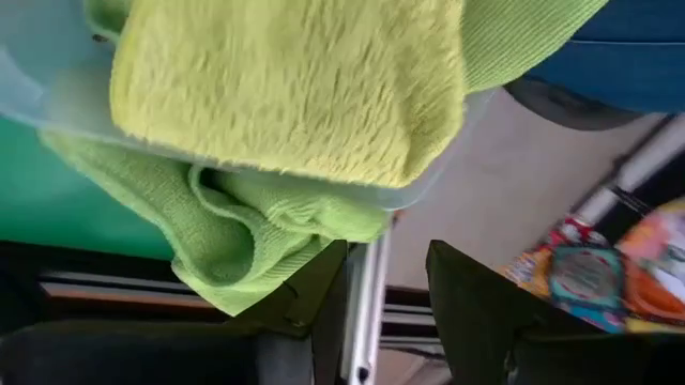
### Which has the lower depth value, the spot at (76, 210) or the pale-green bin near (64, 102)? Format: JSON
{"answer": "pale-green bin near (64, 102)"}

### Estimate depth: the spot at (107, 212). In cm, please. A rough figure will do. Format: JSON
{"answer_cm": 23}

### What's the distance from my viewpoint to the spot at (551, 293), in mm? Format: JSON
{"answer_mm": 1901}

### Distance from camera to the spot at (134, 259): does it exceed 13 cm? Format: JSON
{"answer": true}

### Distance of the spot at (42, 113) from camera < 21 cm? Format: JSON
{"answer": true}

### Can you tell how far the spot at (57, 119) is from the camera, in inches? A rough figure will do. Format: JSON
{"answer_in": 5}

